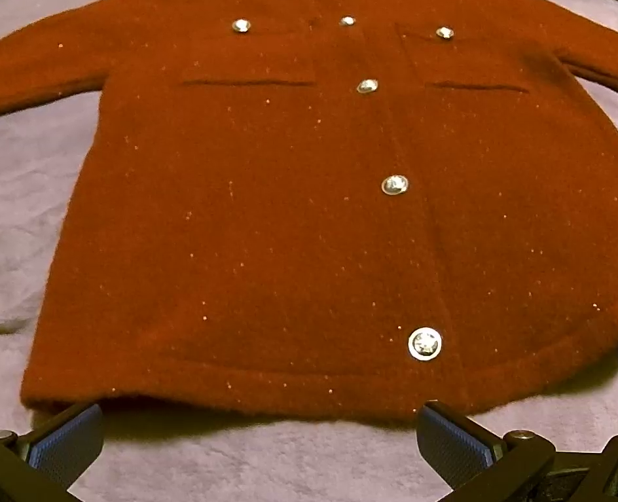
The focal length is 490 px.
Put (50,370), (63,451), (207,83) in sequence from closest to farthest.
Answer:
(63,451) → (50,370) → (207,83)

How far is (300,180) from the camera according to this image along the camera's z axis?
1.064ft

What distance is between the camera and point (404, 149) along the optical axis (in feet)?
1.134

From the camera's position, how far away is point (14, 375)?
0.866 feet

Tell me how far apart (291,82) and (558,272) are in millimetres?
252

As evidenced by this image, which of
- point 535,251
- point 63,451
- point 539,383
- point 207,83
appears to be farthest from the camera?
point 207,83

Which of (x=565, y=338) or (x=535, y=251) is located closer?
(x=565, y=338)

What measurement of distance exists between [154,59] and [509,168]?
316mm

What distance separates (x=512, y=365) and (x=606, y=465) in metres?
0.207

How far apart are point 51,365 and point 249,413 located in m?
0.115

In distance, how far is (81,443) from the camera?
0.345 feet

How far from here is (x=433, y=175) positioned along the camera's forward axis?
33.2cm

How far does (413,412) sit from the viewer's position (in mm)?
250

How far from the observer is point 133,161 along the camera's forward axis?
1.090ft

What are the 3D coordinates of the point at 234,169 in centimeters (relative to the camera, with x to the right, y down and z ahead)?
(-5.0, -5.6, 32.9)

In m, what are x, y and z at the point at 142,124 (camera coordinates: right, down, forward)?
(-0.126, -0.099, 0.354)

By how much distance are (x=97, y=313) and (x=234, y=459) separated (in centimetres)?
11.5

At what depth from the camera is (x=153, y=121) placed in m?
0.355

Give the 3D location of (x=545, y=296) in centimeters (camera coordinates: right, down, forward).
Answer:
(15.1, 2.6, 28.6)

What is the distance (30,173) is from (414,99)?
0.318m

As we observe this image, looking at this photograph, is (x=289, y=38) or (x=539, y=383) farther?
(x=289, y=38)

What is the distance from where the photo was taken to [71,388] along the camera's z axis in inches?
9.06
